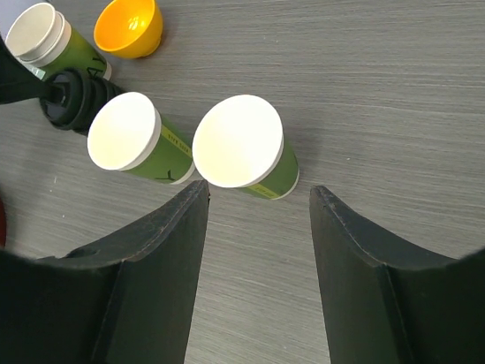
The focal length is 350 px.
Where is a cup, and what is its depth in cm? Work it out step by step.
Location: (241, 151)
Opposite edges: (238, 188), (262, 99)
Span in the image = √((262 - 238)² + (188 - 99)²) = 92 px
Physical span ≈ 8.4 cm
Depth = focal length × physical span / span in the image = 350 × 8.4 / 92 = 32.0 cm
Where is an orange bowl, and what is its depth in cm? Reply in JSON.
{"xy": [127, 30], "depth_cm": 55.7}
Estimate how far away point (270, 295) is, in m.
0.358
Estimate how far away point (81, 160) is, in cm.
52.4
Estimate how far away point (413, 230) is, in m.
0.333
